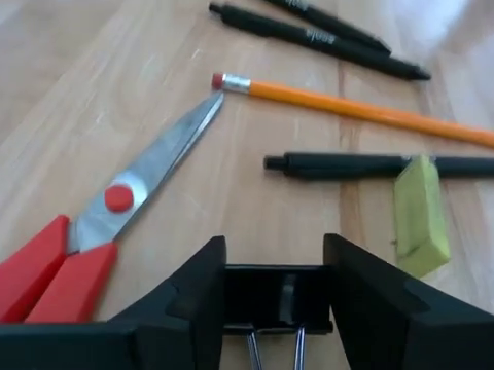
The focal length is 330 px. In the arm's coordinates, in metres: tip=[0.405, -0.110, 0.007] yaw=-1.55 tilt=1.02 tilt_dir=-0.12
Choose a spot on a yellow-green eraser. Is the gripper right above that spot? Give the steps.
Yellow-green eraser: at (421, 210)
Spot straight below the gripper: (261, 263)
Gap right in the image ≈ 0.058 m
Gap up in the image ≈ 0.019 m
Image right, in the arm's axes = (cos(yaw), sin(yaw)) = (cos(-1.55), sin(-1.55)) = (0.021, -1.000)
Image up, in the arm's axes = (-sin(yaw), cos(yaw)) = (1.000, 0.021)
Move = gap right · image right + gap up · image up = 0.058 · (0.021, -1.000) + 0.019 · (1.000, 0.021) = (0.020, -0.058) m
Goal = tip + move = (0.405, -0.110) + (0.020, -0.058) = (0.425, -0.168) m
Distance to move = √(0.020² + (-0.058)²) = 0.061 m
Lined up (within 0.02 m)? 0.061 ≥ 0.02, so no
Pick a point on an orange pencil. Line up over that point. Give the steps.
Orange pencil: at (374, 111)
Spot straight below the gripper: (261, 263)
Gap right in the image ≈ 0.062 m
Gap up in the image ≈ 0.088 m
Image right, in the arm's axes = (cos(yaw), sin(yaw)) = (cos(-1.55), sin(-1.55)) = (0.021, -1.000)
Image up, in the arm's axes = (-sin(yaw), cos(yaw)) = (1.000, 0.021)
Move = gap right · image right + gap up · image up = 0.062 · (0.021, -1.000) + 0.088 · (1.000, 0.021) = (0.089, -0.060) m
Goal = tip + move = (0.405, -0.110) + (0.089, -0.060) = (0.494, -0.170) m
Distance to move = √(0.089² + (-0.060)²) = 0.107 m
Lined up before moving (within 0.02 m)? 0.107 ≥ 0.02, so no
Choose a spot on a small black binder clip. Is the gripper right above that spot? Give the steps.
Small black binder clip: at (276, 297)
Spot straight below the gripper: (261, 263)
Gap right in the image ≈ 0.000 m
Gap up in the image ≈ -0.018 m
Image right, in the arm's axes = (cos(yaw), sin(yaw)) = (cos(-1.55), sin(-1.55)) = (0.021, -1.000)
Image up, in the arm's axes = (-sin(yaw), cos(yaw)) = (1.000, 0.021)
Move = gap right · image right + gap up · image up = 0.000 · (0.021, -1.000) + (-0.018) · (1.000, 0.021) = (-0.018, 0.000) m
Goal = tip + move = (0.405, -0.110) + (-0.018, 0.000) = (0.387, -0.110) m
Distance to move = √((-0.018)² + 0.000²) = 0.018 m
Lined up (within 0.02 m)? 0.018 < 0.02, so yes
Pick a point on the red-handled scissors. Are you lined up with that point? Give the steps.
Red-handled scissors: at (95, 231)
Spot straight below the gripper: (261, 263)
Gap right in the image ≈ -0.058 m
Gap up in the image ≈ 0.006 m
Image right, in the arm's axes = (cos(yaw), sin(yaw)) = (cos(-1.55), sin(-1.55)) = (0.021, -1.000)
Image up, in the arm's axes = (-sin(yaw), cos(yaw)) = (1.000, 0.021)
Move = gap right · image right + gap up · image up = -0.058 · (0.021, -1.000) + 0.006 · (1.000, 0.021) = (0.005, 0.058) m
Goal = tip + move = (0.405, -0.110) + (0.005, 0.058) = (0.410, -0.052) m
Distance to move = √(0.005² + 0.058²) = 0.058 m
Lined up (within 0.02 m)? 0.058 ≥ 0.02, so no
